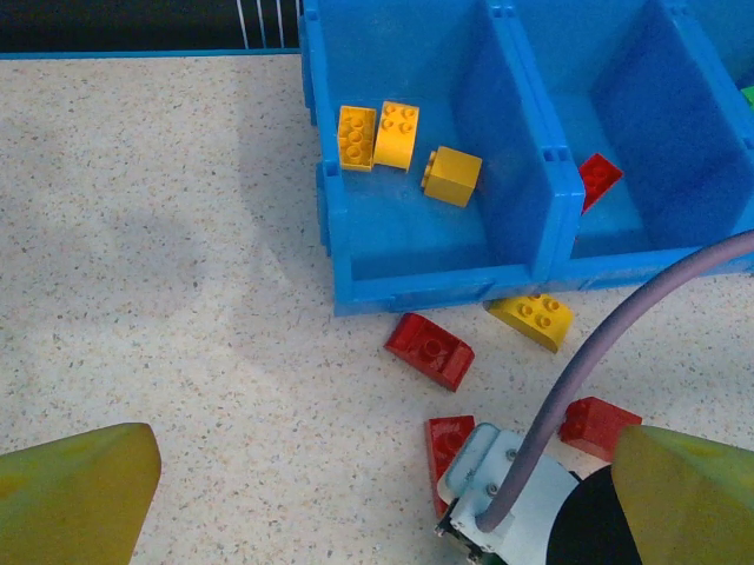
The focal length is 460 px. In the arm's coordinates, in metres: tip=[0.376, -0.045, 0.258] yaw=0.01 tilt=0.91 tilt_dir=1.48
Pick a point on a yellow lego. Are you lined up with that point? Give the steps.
Yellow lego: pixel (451, 173)
Spot straight below the gripper: (340, 480)
Gap right in the image ≈ 0.081 m
Gap up in the image ≈ 0.235 m
Image right, in the arm's axes = (cos(yaw), sin(yaw)) = (cos(0.01), sin(0.01)) = (1.000, 0.010)
Image up, in the arm's axes = (-sin(yaw), cos(yaw)) = (-0.010, 1.000)
Move = gap right × image right + gap up × image up = 0.081 × (1.000, 0.010) + 0.235 × (-0.010, 1.000) = (0.079, 0.236) m
Goal = tip + move = (0.376, -0.045) + (0.079, 0.236) = (0.455, 0.191) m
Distance to move = √(0.079² + 0.236²) = 0.249 m
Lined up (within 0.02 m)? 0.249 ≥ 0.02, so no
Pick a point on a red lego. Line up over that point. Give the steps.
Red lego: pixel (420, 341)
Spot straight below the gripper: (340, 480)
Gap right in the image ≈ 0.054 m
Gap up in the image ≈ 0.095 m
Image right, in the arm's axes = (cos(yaw), sin(yaw)) = (cos(0.01), sin(0.01)) = (1.000, 0.010)
Image up, in the arm's axes = (-sin(yaw), cos(yaw)) = (-0.010, 1.000)
Move = gap right × image right + gap up × image up = 0.054 × (1.000, 0.010) + 0.095 × (-0.010, 1.000) = (0.053, 0.096) m
Goal = tip + move = (0.376, -0.045) + (0.053, 0.096) = (0.429, 0.051) m
Distance to move = √(0.053² + 0.096²) = 0.110 m
Lined up already (within 0.02 m)? 0.110 ≥ 0.02, so no
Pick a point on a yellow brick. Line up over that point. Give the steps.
Yellow brick: pixel (398, 120)
Spot straight below the gripper: (340, 480)
Gap right in the image ≈ 0.036 m
Gap up in the image ≈ 0.281 m
Image right, in the arm's axes = (cos(yaw), sin(yaw)) = (cos(0.01), sin(0.01)) = (1.000, 0.010)
Image up, in the arm's axes = (-sin(yaw), cos(yaw)) = (-0.010, 1.000)
Move = gap right × image right + gap up × image up = 0.036 × (1.000, 0.010) + 0.281 × (-0.010, 1.000) = (0.033, 0.281) m
Goal = tip + move = (0.376, -0.045) + (0.033, 0.281) = (0.409, 0.236) m
Distance to move = √(0.033² + 0.281²) = 0.283 m
Lined up already (within 0.02 m)? 0.283 ≥ 0.02, so no
